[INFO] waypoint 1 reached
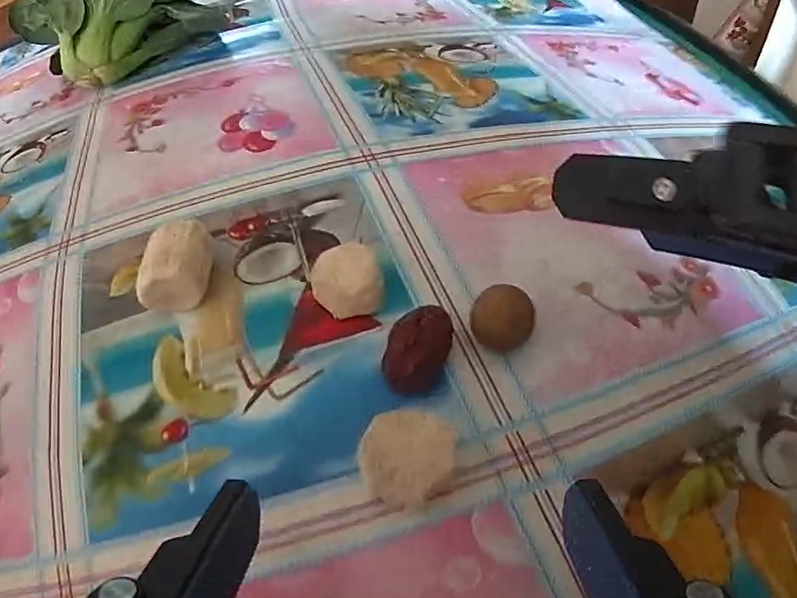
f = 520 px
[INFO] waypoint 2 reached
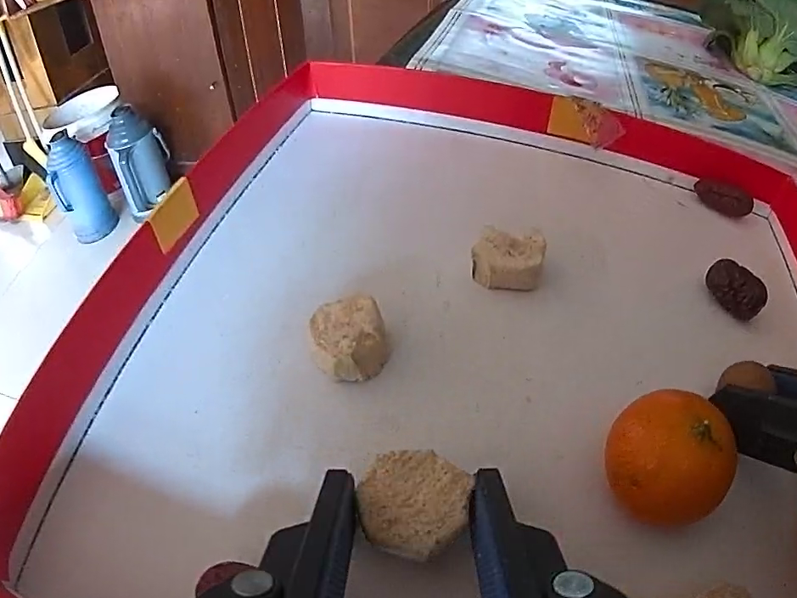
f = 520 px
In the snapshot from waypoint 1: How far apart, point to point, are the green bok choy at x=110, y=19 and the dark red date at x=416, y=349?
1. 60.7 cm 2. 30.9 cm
2.
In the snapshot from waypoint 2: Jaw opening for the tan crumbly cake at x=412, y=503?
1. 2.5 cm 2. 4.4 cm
1.
